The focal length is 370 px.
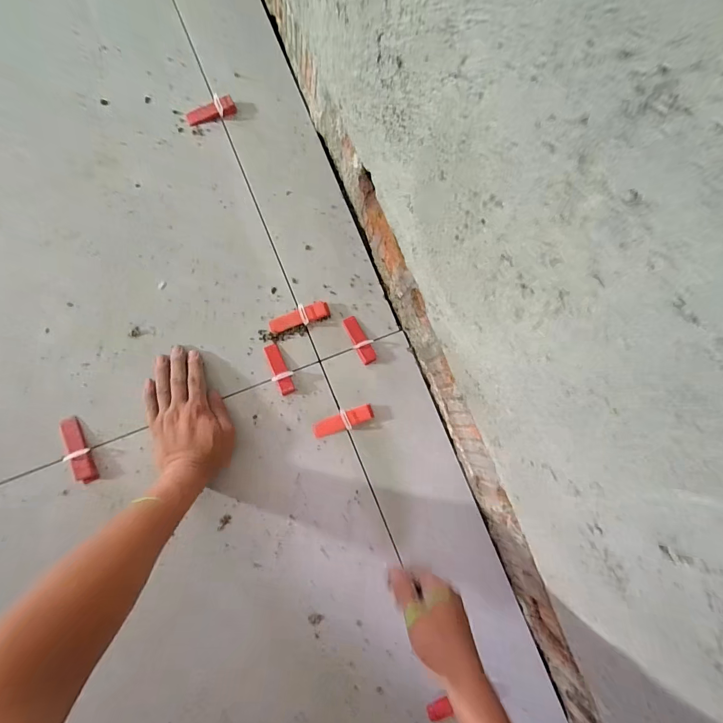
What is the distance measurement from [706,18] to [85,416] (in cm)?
61.6

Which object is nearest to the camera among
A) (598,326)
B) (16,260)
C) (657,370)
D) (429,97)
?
(657,370)

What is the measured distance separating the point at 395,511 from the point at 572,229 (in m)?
0.419

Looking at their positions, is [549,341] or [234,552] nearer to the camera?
[549,341]

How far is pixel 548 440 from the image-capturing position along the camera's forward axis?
12.12 inches

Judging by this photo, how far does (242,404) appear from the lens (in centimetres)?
50.3

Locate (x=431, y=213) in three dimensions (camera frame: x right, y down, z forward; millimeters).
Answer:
(63, -134, 352)

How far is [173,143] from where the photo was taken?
550mm

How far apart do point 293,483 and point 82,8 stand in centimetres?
75.8

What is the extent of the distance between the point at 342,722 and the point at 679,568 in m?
0.460

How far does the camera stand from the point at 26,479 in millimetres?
436

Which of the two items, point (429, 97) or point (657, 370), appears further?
point (429, 97)

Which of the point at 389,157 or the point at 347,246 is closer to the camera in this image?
the point at 389,157

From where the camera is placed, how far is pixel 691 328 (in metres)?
0.179

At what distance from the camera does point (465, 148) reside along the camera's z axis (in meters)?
0.281

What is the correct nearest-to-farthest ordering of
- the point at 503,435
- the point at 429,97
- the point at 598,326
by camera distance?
1. the point at 598,326
2. the point at 429,97
3. the point at 503,435

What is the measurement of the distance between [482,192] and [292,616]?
52.8 cm

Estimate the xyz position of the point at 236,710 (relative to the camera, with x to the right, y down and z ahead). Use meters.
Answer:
(-0.159, 0.443, 0.437)

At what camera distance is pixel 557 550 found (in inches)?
13.86

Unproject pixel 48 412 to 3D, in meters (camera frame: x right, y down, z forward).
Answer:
(-0.413, 0.069, 0.465)

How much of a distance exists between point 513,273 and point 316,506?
38.5 centimetres

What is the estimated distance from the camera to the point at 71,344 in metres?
0.476

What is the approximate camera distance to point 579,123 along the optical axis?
196 millimetres
